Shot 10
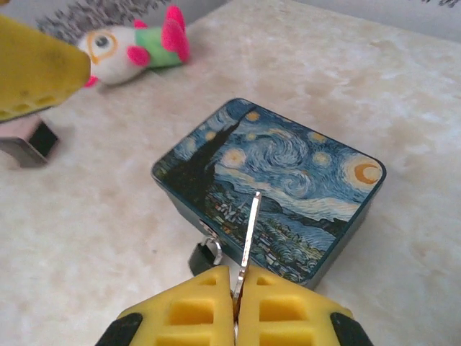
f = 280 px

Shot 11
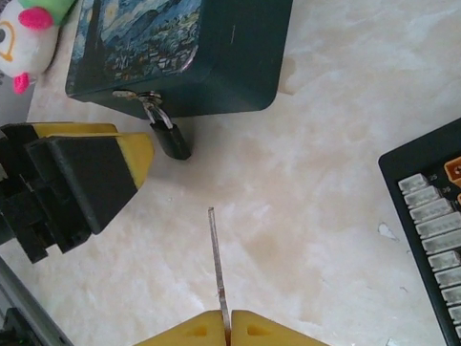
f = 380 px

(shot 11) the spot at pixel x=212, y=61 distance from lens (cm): 20.9
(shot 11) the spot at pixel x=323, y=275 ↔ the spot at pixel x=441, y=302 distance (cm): 6.4
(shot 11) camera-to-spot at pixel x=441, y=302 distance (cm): 15.0
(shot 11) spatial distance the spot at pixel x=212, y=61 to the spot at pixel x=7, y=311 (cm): 48.6
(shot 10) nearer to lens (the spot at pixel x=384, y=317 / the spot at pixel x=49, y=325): spot at pixel x=384, y=317
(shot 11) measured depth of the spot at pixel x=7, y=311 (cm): 49.8
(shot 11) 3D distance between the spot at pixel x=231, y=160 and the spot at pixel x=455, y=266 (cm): 15.8
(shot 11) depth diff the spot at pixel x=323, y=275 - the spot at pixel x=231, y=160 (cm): -6.7
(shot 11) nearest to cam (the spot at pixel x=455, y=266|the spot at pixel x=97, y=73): spot at pixel x=455, y=266
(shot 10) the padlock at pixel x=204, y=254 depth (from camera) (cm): 25.8
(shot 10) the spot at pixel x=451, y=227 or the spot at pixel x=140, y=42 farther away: spot at pixel x=140, y=42
